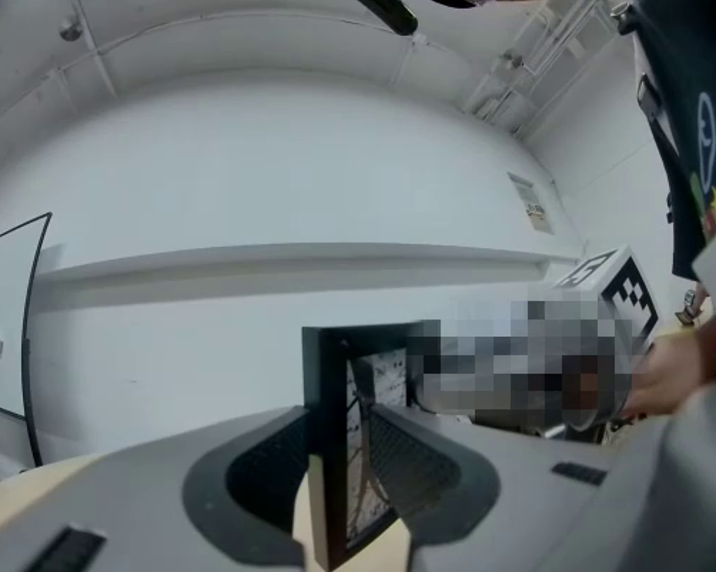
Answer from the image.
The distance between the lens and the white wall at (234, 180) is 82 cm.
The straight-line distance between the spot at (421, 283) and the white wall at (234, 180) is 102 cm.
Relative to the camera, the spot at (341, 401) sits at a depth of 9 cm.
